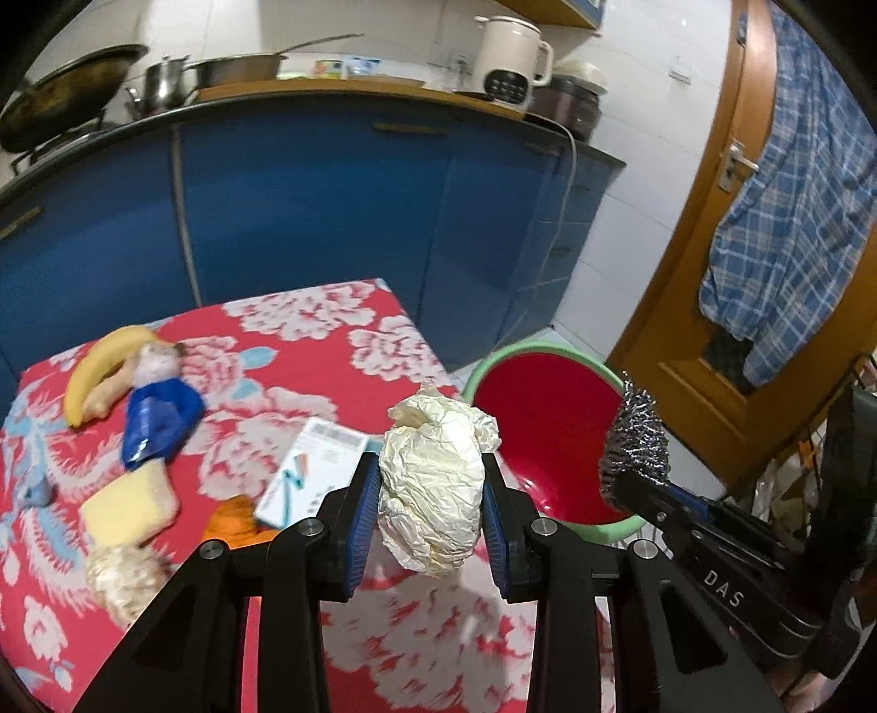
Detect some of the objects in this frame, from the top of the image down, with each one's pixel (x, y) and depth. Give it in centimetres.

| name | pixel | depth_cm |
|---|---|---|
| small blue object | [160, 415] | 19.9 |
| white box | [324, 458] | 21.9 |
| orange cloth | [233, 522] | 16.7 |
| small blue object | [358, 539] | 8.0 |

